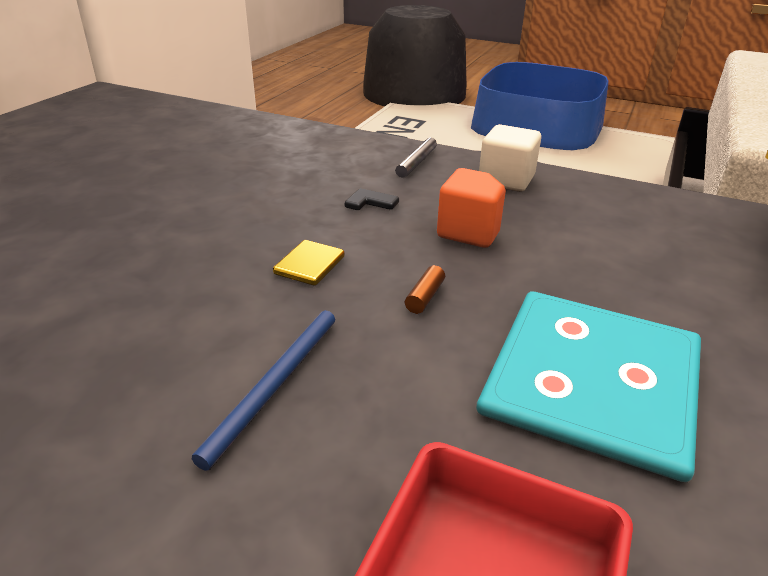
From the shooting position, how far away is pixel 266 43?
376.9 centimetres

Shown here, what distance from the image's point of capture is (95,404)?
368mm

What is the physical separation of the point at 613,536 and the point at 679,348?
168 millimetres

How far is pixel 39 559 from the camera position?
0.940 feet

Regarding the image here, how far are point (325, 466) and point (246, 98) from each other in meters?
1.28

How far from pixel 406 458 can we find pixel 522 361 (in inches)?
4.00

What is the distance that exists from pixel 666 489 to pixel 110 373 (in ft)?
1.09

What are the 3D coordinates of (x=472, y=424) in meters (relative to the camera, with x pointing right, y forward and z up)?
(0.052, 0.360, -0.080)

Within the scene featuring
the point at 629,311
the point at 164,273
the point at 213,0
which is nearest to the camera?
the point at 629,311

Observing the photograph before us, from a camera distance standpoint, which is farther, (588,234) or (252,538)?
(588,234)

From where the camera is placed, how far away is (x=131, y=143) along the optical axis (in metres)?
0.70

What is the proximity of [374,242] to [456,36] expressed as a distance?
2704 millimetres

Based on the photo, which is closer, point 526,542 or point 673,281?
point 526,542

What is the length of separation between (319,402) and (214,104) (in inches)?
22.50

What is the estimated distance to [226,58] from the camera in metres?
1.36

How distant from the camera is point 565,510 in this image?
28.6 centimetres

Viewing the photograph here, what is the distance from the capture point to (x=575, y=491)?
0.28m

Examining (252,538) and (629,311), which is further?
(629,311)

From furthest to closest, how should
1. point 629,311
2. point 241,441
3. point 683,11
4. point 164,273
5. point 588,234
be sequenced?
point 683,11
point 588,234
point 164,273
point 629,311
point 241,441

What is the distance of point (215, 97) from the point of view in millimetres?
1356

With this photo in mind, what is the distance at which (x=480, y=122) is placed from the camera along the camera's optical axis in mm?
2670

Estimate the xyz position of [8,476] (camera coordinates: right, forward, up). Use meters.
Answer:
(-0.198, 0.324, -0.100)

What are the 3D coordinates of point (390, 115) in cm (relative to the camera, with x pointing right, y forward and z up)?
(3.0, 287.3, 80.7)
